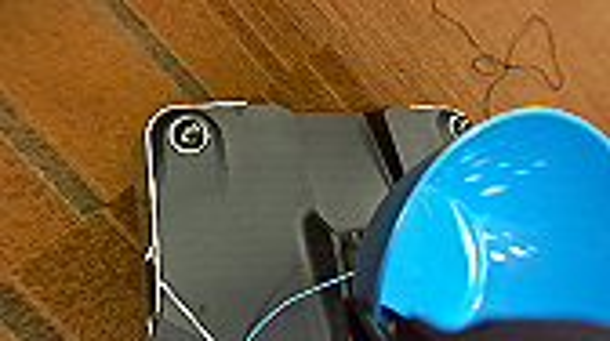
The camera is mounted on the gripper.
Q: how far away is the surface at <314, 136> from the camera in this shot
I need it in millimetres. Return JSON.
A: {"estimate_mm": 544}
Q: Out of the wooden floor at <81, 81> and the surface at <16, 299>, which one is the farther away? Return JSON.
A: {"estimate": "wooden floor at <81, 81>"}
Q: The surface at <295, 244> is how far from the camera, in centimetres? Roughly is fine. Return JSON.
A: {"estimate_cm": 48}
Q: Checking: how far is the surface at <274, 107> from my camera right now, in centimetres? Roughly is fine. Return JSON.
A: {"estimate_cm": 54}
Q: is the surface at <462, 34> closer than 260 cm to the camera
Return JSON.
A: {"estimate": true}
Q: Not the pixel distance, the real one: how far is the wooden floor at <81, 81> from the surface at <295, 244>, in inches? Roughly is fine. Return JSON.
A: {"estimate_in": 23}
